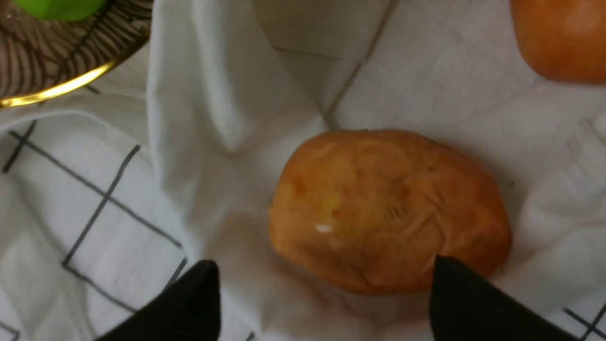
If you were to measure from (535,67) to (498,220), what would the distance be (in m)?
0.077

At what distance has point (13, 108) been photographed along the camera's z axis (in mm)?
203

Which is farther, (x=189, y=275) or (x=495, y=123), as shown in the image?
(x=495, y=123)

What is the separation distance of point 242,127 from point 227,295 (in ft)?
0.208

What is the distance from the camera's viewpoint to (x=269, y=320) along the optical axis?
0.154 m

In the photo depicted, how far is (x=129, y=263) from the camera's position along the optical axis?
213 mm

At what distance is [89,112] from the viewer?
0.203 m

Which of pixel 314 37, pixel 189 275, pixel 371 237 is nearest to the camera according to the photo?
pixel 189 275

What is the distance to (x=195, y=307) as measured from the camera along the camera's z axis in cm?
10.1

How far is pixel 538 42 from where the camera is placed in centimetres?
17.9

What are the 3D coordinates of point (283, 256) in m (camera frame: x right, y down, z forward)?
(-0.011, 0.031, 0.168)

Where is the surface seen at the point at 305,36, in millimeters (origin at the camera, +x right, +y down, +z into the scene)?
(-3, -66, 199)

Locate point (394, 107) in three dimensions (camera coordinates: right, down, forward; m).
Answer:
(0.040, -0.035, 0.211)

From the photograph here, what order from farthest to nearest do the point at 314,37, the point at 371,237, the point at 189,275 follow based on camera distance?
1. the point at 314,37
2. the point at 371,237
3. the point at 189,275

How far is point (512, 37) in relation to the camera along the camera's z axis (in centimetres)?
21.0

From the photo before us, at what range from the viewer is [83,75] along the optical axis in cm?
19.8

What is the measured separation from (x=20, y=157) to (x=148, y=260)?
3.07 inches

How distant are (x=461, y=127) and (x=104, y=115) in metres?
0.173

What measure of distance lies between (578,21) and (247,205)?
144 mm

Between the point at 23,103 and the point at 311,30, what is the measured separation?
0.443 ft

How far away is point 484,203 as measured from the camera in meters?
0.156

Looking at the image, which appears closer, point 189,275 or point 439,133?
point 189,275
